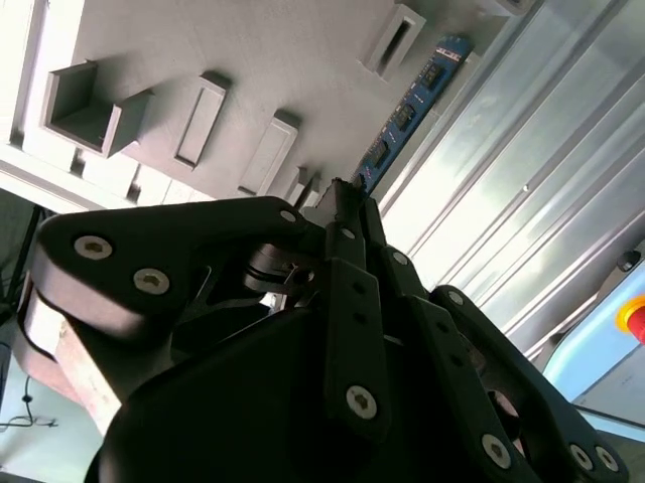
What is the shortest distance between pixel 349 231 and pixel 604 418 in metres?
0.364

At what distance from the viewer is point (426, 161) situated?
26.6 cm

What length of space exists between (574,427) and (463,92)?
0.673ft

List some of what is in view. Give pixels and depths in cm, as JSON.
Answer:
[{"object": "tray", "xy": [252, 59], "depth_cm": 23.0}, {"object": "ram", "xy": [409, 111], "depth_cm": 15.3}]

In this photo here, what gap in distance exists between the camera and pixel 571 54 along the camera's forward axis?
233 millimetres

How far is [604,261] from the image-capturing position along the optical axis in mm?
305

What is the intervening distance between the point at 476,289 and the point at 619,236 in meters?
0.109

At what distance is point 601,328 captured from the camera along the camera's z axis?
28.9 centimetres

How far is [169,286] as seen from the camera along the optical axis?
0.247 ft

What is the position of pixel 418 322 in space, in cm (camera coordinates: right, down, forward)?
(2.3, 2.0, 9.5)

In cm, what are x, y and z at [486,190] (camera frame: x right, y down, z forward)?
(11.5, -3.3, 27.8)

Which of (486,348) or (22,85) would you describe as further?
(22,85)

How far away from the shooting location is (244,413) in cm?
6.3

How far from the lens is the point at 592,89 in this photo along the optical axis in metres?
0.243

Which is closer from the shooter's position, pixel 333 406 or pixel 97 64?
pixel 333 406

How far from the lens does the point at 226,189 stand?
273mm

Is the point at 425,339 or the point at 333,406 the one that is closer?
the point at 333,406

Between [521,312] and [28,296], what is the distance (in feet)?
1.128
